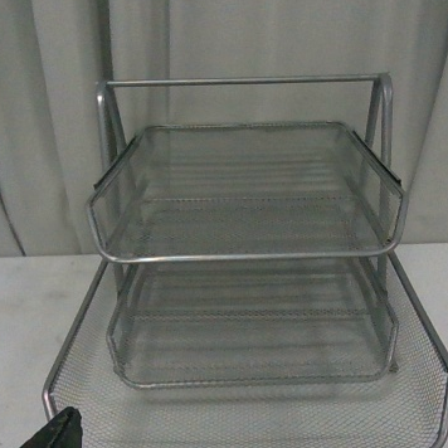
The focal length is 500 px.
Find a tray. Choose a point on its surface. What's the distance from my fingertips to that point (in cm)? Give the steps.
Where the fingertips would meet: at (265, 409), depth ≈ 10.0 cm
Tray: at (263, 190), depth ≈ 67.3 cm
Forward = object depth - fingertip depth = 67.3 - 10.0 = 57.3 cm
Right of the fingertips ≈ 4.3 cm
Down from the fingertips ≈ -16.5 cm
Distance = sqrt(forward^2 + right^2 + down^2) = sqrt(57.3^2 + 4.3^2 + (-16.5)^2) = 59.8 cm
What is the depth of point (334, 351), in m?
0.550
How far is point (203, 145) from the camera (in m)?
0.638
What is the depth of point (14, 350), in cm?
56.7
